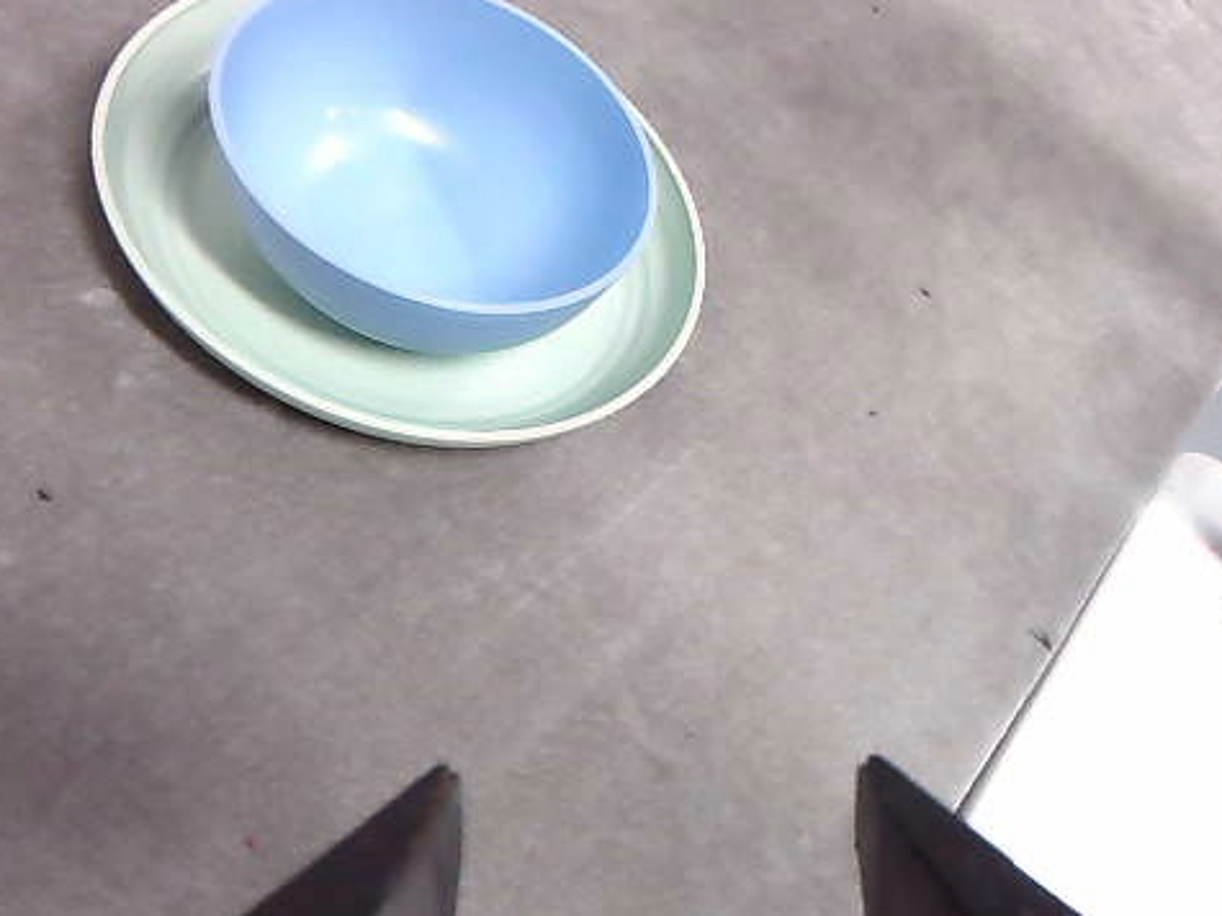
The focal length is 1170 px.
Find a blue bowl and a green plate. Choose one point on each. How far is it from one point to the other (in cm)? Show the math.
Blue bowl: at (446, 173), depth ≈ 42.5 cm
Green plate: at (160, 173), depth ≈ 36.9 cm
Offset across the image ≈ 8.1 cm
Depth offset = 42.5 - 36.9 = 5.6 cm
Straight-line distance = sqrt(offset across the image^2 + depth offset^2) = sqrt(8.1^2 + 5.6^2) = 9.8 cm
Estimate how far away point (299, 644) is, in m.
0.32
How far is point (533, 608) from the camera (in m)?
0.36
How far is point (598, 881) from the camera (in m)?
0.32
